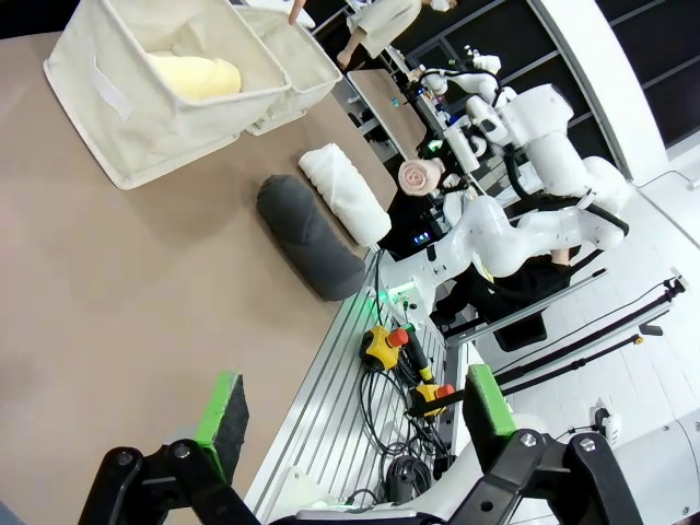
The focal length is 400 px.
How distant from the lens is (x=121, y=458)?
3.39 inches

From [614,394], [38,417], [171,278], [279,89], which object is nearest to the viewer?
[38,417]

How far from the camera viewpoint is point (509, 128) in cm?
66.9

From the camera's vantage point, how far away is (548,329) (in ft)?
9.811

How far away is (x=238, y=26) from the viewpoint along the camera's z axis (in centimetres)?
52.4

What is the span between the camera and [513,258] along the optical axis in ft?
3.051

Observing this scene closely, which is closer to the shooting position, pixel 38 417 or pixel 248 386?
pixel 38 417

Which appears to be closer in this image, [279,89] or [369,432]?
[279,89]

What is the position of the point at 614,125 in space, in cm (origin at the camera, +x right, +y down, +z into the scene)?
(283.8, -153.9, 339.1)

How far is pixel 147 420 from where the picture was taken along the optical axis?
301mm

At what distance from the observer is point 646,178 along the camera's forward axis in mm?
3556

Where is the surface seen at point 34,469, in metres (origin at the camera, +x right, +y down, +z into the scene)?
(-0.233, 0.149, 0.198)

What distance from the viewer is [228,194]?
0.536 meters

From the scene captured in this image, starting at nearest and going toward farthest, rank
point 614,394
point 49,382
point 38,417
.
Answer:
1. point 38,417
2. point 49,382
3. point 614,394

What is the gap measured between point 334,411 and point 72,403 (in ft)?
1.772

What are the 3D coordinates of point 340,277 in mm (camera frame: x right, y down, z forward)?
(-12, 12, 572)

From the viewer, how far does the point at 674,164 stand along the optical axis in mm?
3322

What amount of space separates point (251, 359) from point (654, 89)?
4.799 metres

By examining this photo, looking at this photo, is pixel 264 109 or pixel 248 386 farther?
pixel 264 109

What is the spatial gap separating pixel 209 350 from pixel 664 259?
3.531 meters

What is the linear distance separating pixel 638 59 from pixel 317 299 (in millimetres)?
4516

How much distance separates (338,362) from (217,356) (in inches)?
17.35

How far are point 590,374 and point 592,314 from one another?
1.953 ft
